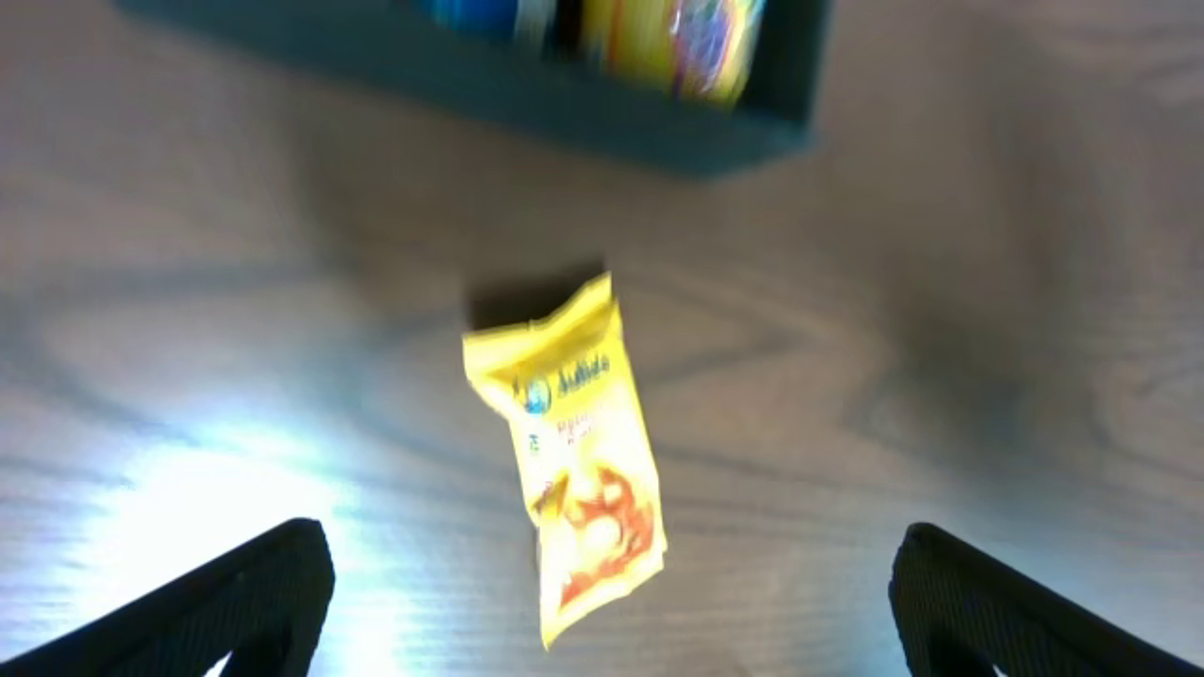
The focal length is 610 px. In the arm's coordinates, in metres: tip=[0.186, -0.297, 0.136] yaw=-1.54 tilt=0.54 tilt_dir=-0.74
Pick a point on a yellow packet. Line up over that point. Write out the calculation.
Yellow packet: at (546, 365)
Spot straight below the gripper: (454, 401)
Offset right in the image ~ 0.027 m
Offset up in the image ~ 0.015 m
Image right, in the arm's axes = (cos(yaw), sin(yaw)) = (cos(-1.54), sin(-1.54)) = (0.031, -1.000)
Image up, in the arm's axes = (-sin(yaw), cos(yaw)) = (1.000, 0.031)
Move = offset right * image right + offset up * image up = 0.027 * (0.031, -1.000) + 0.015 * (1.000, 0.031) = (0.016, -0.027) m
Goal = tip + move = (0.186, -0.297) + (0.016, -0.027) = (0.202, -0.324) m
Distance to move = sqrt(0.016**2 + (-0.027)**2) = 0.031 m
Lined up already (within 0.02 m)? 0.031 >= 0.02, so no
